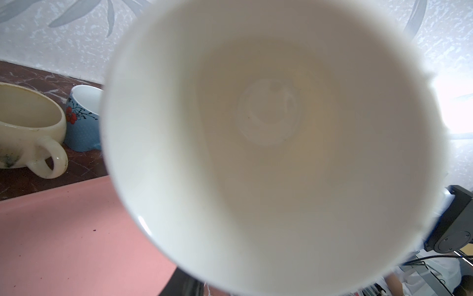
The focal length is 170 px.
Q: To look directly at the pink tray at (74, 247), should a person sharing the camera's viewpoint turn right or left? Return JSON.
A: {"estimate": "left"}
Q: Of the gripper's right or left sides in the wrist camera view, which one has the blue mug at (82, 138)? Return JSON.
A: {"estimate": "left"}
